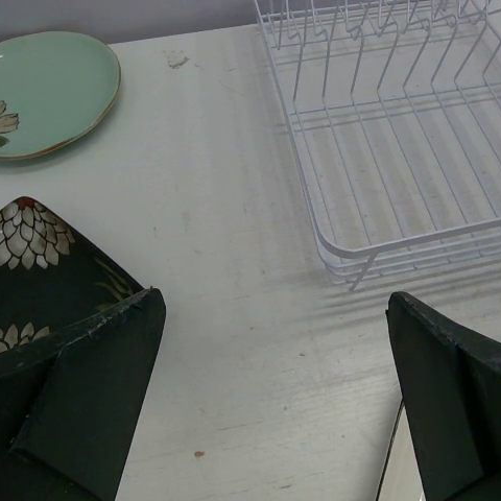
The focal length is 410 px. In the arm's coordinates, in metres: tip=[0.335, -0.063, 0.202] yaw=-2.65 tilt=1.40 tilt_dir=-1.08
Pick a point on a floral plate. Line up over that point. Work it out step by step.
Floral plate: at (38, 277)
Going straight down, the gripper lands at: (281, 398)
Error right in the image ~ -0.215 m
Error up in the image ~ 0.098 m
Image right, in the arm's axes = (cos(yaw), sin(yaw)) = (cos(-2.65), sin(-2.65)) = (-0.882, -0.472)
Image up, in the arm's axes = (-sin(yaw), cos(yaw)) = (0.472, -0.882)
Move = error right * image right + error up * image up = -0.215 * (-0.882, -0.472) + 0.098 * (0.472, -0.882) = (0.236, 0.015) m
Goal = tip + move = (0.335, -0.063) + (0.236, 0.015) = (0.571, -0.048) m
Distance to move = sqrt(0.236**2 + 0.015**2) = 0.236 m
Lined up already (within 0.02 m)? 0.236 >= 0.02, so no
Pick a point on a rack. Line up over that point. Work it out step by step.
Rack: at (440, 157)
Going straight down, the gripper lands at: (281, 398)
Error right in the image ~ 0.161 m
Error up in the image ~ 0.239 m
Image right, in the arm's axes = (cos(yaw), sin(yaw)) = (cos(-2.65), sin(-2.65)) = (-0.882, -0.472)
Image up, in the arm's axes = (-sin(yaw), cos(yaw)) = (0.472, -0.882)
Move = error right * image right + error up * image up = 0.161 * (-0.882, -0.472) + 0.239 * (0.472, -0.882) = (-0.029, -0.287) m
Goal = tip + move = (0.335, -0.063) + (-0.029, -0.287) = (0.306, -0.350) m
Distance to move = sqrt((-0.029)**2 + (-0.287)**2) = 0.288 m
Lined up already (within 0.02 m)? 0.288 >= 0.02, so no
